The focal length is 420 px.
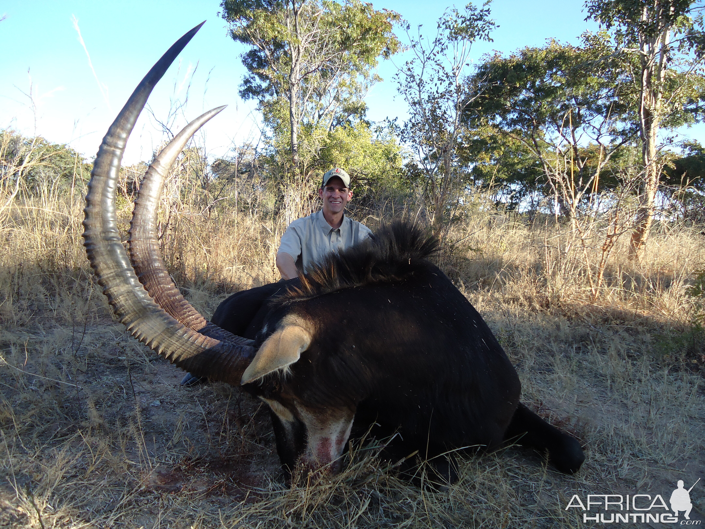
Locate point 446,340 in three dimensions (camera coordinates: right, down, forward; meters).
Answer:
(0.50, 0.41, 2.23)

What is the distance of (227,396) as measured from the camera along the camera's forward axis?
320 centimetres

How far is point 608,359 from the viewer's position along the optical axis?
404 cm

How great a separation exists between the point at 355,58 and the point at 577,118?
9.53 metres

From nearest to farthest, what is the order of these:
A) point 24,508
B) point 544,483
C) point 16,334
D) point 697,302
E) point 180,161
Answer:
point 24,508 < point 544,483 < point 16,334 < point 697,302 < point 180,161

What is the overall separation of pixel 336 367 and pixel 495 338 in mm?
1198

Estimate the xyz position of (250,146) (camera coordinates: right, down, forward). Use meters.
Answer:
(-1.68, -1.94, 6.89)

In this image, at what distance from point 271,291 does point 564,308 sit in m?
3.81

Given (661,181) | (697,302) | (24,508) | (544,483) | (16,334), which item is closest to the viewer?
(24,508)

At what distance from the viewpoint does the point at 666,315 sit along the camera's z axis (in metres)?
4.92

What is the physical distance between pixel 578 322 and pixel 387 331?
3858 mm

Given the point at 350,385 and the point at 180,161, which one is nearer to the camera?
the point at 350,385

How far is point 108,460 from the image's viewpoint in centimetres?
229

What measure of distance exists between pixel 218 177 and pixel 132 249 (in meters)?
5.84

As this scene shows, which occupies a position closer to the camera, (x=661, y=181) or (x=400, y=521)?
(x=400, y=521)

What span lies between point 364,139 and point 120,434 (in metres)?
14.8

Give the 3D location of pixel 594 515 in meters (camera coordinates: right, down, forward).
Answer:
(1.23, 1.27, 2.12)

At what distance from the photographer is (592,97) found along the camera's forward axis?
44.3 feet

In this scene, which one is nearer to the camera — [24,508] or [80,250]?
[24,508]

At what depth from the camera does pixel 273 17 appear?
14812 mm

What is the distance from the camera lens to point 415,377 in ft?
6.93

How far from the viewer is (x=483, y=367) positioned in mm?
2301

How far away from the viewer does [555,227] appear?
287 inches
